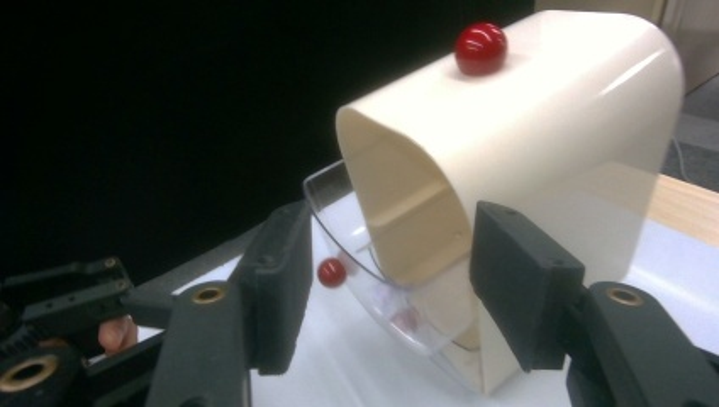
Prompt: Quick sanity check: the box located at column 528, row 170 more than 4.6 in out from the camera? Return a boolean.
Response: True

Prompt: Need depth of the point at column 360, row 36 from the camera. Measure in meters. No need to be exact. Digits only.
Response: 1.07

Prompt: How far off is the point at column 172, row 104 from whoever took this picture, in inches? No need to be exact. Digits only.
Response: 36

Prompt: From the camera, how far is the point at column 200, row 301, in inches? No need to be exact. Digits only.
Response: 3

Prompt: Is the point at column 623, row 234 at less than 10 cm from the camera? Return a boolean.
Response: False

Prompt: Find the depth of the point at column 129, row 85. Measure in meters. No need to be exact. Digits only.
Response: 0.84

